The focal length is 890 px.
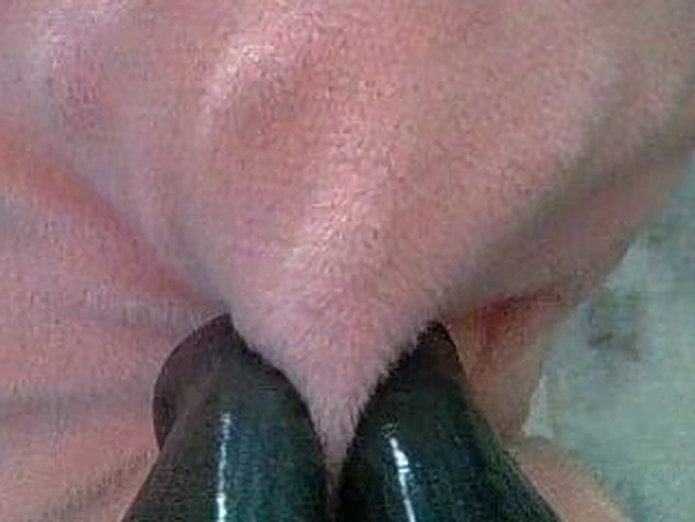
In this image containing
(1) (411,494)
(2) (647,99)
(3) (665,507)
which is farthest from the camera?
(3) (665,507)

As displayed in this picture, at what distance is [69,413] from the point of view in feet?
0.359

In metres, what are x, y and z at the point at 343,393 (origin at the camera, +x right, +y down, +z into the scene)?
(0.000, 0.011, 0.071)

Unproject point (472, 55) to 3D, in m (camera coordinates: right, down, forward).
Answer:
(0.011, -0.018, 0.083)

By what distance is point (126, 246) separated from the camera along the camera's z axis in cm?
10.1

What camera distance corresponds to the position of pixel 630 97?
0.290 feet

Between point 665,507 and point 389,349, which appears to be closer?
point 389,349

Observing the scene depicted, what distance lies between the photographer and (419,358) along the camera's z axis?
0.076 m

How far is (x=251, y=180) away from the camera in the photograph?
79 millimetres

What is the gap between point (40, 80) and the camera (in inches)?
3.80

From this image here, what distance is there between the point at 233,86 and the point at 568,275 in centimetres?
4.3

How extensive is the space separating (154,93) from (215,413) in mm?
35

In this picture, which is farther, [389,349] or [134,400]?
[134,400]

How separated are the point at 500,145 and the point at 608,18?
0.059 feet

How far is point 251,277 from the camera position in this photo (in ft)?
0.252

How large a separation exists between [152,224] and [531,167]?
0.039 meters

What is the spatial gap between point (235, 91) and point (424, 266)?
23mm

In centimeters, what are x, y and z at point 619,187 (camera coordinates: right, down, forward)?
(2.7, -0.7, 9.1)

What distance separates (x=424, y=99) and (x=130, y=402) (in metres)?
0.055

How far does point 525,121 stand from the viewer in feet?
0.269

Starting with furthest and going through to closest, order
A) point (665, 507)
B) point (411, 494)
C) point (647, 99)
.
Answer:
1. point (665, 507)
2. point (647, 99)
3. point (411, 494)

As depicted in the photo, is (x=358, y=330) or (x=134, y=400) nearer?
(x=358, y=330)

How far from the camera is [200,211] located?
0.271 feet
